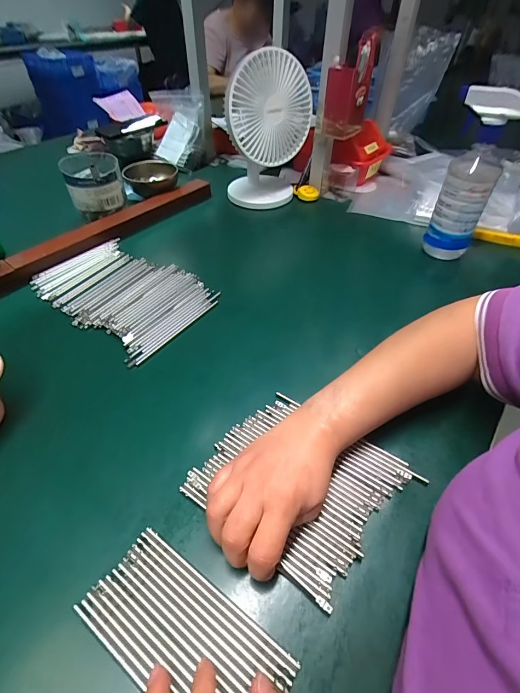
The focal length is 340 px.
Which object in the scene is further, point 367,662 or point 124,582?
point 124,582

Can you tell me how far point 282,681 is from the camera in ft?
0.721

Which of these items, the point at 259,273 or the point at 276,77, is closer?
the point at 276,77

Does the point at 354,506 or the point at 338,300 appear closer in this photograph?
the point at 354,506

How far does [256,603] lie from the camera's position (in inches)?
9.93

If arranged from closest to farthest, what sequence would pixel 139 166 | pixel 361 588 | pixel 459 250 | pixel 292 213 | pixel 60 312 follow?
pixel 361 588
pixel 60 312
pixel 459 250
pixel 292 213
pixel 139 166

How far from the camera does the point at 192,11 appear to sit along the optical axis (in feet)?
2.277

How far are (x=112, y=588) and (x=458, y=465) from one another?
308 millimetres

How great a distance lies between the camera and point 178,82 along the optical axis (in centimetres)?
85.2

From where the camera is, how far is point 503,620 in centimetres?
17.3

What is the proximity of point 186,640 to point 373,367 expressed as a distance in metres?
0.254

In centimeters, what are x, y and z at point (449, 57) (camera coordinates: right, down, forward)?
(44.3, -67.7, 80.7)

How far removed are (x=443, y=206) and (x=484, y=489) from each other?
1.356 feet

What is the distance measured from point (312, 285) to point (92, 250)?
0.500 meters

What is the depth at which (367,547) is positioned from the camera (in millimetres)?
274

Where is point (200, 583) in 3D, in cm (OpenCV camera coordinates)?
(-4.5, 17.9, 26.0)

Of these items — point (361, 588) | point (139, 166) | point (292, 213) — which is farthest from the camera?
point (139, 166)

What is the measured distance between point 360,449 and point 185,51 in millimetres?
900

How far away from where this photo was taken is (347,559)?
267mm

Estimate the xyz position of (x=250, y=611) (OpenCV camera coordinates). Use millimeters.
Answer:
(-7, 192, 249)

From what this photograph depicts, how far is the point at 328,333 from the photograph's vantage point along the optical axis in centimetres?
94.0

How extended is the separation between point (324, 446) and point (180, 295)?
0.308 meters

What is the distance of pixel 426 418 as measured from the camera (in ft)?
1.146
